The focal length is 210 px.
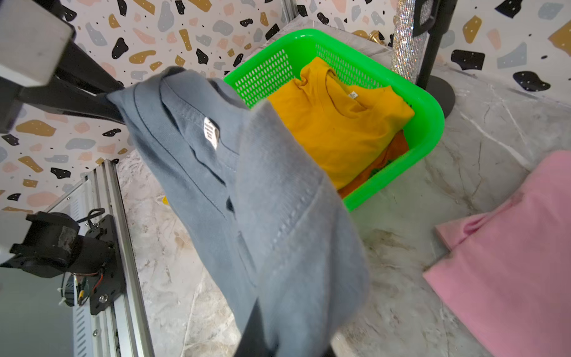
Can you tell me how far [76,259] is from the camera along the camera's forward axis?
0.389 m

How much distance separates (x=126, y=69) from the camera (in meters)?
0.547

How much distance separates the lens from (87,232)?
1.620ft

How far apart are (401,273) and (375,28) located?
528 mm

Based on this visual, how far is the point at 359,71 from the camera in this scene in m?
0.362

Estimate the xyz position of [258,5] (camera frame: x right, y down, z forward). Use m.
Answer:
(-0.083, -0.485, 0.633)

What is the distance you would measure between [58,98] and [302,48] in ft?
1.403

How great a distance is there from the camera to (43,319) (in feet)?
1.407

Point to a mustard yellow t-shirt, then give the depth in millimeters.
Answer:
(340, 122), 359 millimeters

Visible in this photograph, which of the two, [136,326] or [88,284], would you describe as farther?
[88,284]

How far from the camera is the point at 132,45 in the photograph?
529mm

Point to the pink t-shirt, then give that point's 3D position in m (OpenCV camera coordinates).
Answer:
[526, 252], at (0.281, 0.081, 0.246)

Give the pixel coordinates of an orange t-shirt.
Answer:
(389, 155)

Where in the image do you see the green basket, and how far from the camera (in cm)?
[425,122], 27.7 cm

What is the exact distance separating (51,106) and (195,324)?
325mm

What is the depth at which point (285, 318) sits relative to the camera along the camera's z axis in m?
0.067

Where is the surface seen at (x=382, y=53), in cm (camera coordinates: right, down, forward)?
(22.3, -26.8, 48.6)

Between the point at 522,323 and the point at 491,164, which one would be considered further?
the point at 491,164

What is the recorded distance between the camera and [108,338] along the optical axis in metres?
0.370

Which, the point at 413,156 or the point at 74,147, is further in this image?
the point at 74,147

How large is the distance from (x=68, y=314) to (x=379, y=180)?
2.028ft
